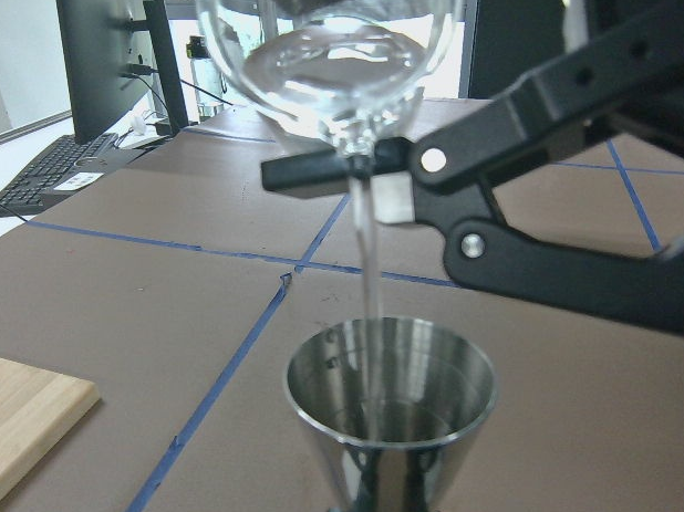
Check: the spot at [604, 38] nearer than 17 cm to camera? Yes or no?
yes
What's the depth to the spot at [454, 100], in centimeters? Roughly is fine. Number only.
120
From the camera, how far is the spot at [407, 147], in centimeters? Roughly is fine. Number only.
12
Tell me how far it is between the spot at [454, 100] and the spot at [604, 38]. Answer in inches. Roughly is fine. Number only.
46
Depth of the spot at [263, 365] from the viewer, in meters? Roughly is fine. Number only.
0.45
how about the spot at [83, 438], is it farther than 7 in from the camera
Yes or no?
yes
